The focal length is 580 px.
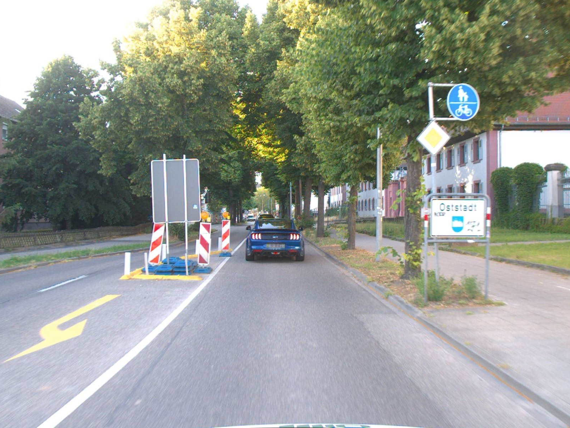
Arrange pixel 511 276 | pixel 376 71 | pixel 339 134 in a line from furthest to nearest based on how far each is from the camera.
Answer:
pixel 339 134 > pixel 511 276 > pixel 376 71

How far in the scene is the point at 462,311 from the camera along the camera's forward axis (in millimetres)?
8568

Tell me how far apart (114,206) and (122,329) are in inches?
1457

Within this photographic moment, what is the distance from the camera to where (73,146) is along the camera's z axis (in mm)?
40164

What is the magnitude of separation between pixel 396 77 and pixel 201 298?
5370 mm

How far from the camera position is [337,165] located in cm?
2157

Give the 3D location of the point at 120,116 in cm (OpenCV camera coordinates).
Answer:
(-908, -510, 3188)

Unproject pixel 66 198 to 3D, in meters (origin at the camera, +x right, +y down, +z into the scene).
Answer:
(-15.25, -1.02, 40.44)

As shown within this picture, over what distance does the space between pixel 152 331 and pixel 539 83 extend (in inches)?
306

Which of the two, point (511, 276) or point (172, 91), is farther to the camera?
point (172, 91)

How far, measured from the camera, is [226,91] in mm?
32409

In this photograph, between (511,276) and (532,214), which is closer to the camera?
(511,276)

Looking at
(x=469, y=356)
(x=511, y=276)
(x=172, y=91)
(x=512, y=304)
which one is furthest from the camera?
(x=172, y=91)

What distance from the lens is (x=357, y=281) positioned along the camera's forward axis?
13093 millimetres

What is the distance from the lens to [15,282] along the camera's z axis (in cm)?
1310

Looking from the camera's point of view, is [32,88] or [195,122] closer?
[195,122]

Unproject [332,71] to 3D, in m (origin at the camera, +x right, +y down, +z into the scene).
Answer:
(0.99, -2.80, 11.87)

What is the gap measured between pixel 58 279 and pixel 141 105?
18.1 meters

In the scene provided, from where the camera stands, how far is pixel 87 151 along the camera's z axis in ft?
136

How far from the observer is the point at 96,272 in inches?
597

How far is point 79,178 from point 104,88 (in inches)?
473

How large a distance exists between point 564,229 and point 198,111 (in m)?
22.0

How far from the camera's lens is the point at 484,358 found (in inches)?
238
